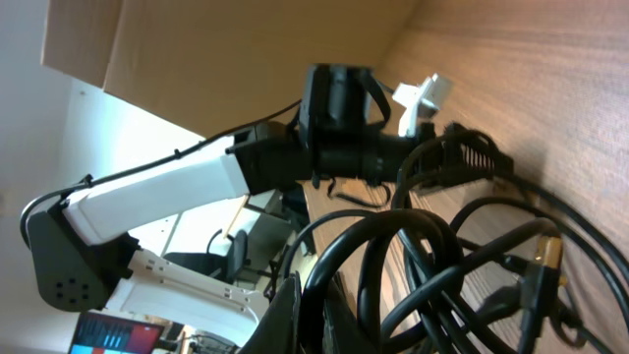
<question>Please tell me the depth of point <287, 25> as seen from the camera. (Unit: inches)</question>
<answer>roughly 29.8in</answer>
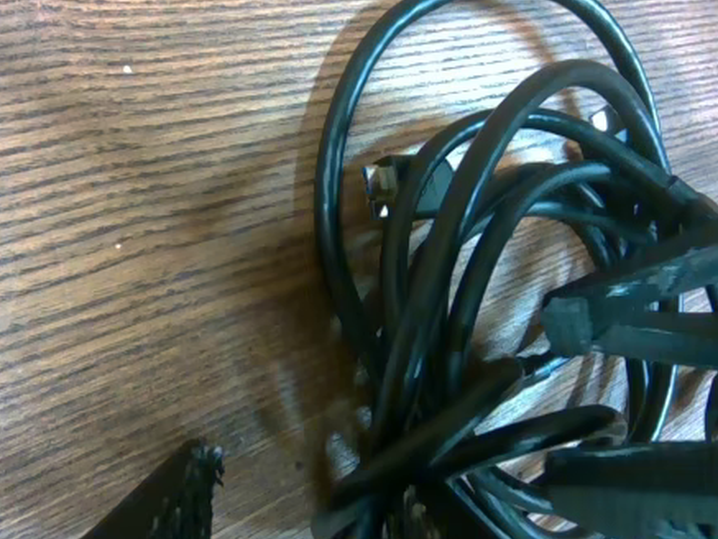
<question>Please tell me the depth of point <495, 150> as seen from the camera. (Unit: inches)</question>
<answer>roughly 4.1in</answer>
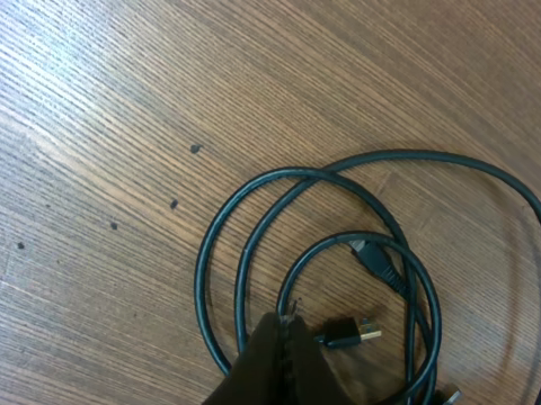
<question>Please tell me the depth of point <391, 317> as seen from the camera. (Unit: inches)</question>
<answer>roughly 8.6in</answer>
